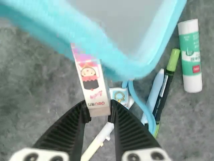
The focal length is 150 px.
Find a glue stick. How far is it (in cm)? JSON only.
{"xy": [190, 55], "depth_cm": 16.8}
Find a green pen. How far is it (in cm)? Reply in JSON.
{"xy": [167, 75], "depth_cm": 18.4}
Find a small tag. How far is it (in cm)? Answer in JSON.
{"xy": [119, 96], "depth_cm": 18.8}
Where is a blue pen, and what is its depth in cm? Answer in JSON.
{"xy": [153, 98], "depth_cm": 19.3}
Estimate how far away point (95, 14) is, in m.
0.17
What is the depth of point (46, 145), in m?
0.08
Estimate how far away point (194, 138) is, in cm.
22.3
